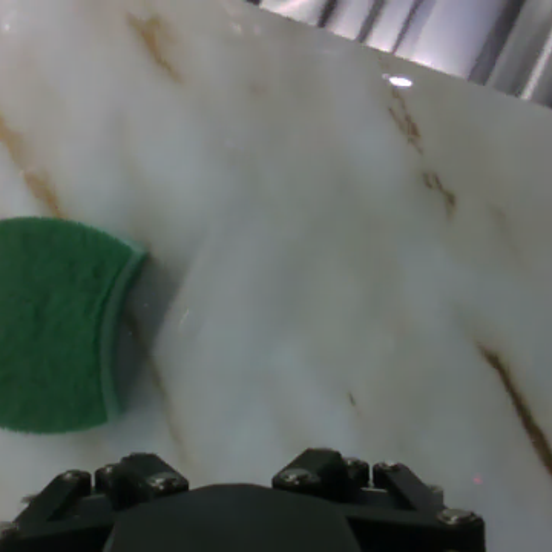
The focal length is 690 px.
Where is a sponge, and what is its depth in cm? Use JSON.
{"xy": [34, 384], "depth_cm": 32.7}
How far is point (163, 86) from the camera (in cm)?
35.6
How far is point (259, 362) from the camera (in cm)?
34.3
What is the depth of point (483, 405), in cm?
32.7
